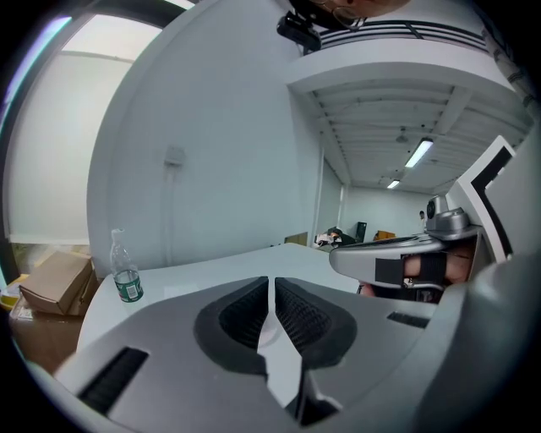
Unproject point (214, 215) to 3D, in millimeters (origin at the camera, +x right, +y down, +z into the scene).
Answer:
(-338, -2, 714)

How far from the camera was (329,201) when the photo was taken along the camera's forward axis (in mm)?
3424

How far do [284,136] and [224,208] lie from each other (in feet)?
2.959

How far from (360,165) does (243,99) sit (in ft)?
13.347

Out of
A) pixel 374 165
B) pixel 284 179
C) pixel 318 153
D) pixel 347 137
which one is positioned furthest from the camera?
pixel 374 165

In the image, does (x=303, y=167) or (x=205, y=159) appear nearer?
(x=205, y=159)

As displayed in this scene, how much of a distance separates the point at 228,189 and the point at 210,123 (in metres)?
0.406

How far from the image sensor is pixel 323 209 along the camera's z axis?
3.023 meters

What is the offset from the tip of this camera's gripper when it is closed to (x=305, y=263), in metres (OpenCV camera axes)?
(0.185, 0.221, 0.583)

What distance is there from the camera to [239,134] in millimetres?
743

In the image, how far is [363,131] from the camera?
180.8 cm

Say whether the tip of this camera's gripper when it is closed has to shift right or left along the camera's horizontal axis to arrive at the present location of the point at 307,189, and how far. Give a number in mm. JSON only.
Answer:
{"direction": "right", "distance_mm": 478}

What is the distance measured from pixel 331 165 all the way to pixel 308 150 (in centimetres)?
212.0

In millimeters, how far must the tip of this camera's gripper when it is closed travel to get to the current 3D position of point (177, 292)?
384

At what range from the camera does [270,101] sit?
881mm

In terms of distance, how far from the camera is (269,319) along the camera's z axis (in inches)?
11.23

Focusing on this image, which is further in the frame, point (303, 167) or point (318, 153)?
point (318, 153)

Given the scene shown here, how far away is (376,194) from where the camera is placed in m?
4.653

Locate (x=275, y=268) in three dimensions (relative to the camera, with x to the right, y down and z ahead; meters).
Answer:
(0.017, 0.266, 0.613)

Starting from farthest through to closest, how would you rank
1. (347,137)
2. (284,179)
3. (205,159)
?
(347,137), (284,179), (205,159)

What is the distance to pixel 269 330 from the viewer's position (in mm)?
249

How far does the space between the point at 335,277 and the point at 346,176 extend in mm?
4650

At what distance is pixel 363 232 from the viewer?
5.024m

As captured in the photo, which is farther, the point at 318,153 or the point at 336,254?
the point at 318,153

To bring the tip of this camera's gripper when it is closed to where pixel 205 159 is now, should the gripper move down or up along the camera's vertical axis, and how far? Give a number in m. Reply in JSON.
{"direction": "up", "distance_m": 0.358}

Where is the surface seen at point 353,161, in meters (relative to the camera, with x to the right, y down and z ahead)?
(2.438, -1.601, 3.260)

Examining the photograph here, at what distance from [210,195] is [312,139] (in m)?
1.648
